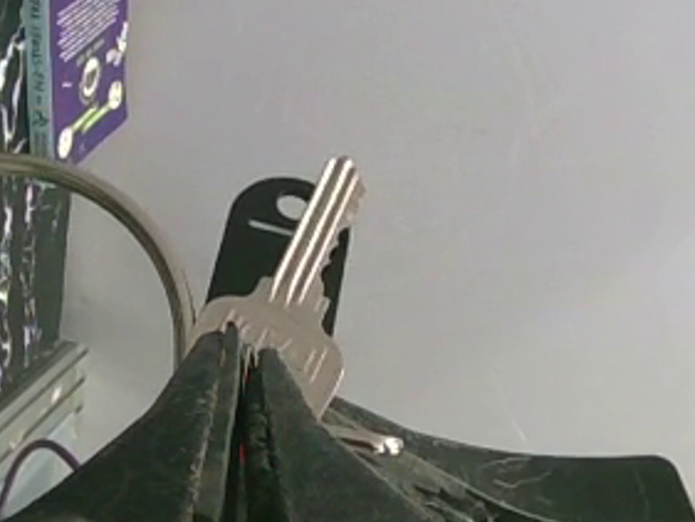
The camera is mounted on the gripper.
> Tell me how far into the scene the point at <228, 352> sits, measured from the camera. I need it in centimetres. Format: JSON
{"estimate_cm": 13.5}
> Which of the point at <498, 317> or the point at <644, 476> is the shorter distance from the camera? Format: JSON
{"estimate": "point at <644, 476>"}
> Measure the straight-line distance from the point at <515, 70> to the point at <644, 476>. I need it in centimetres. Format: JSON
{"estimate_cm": 54.7}
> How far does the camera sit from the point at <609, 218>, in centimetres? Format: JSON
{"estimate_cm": 76.1}
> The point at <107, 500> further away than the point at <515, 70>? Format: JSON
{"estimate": false}
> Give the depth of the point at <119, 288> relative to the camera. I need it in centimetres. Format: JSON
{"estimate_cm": 83.9}
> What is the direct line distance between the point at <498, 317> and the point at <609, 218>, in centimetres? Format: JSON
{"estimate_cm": 11.7}
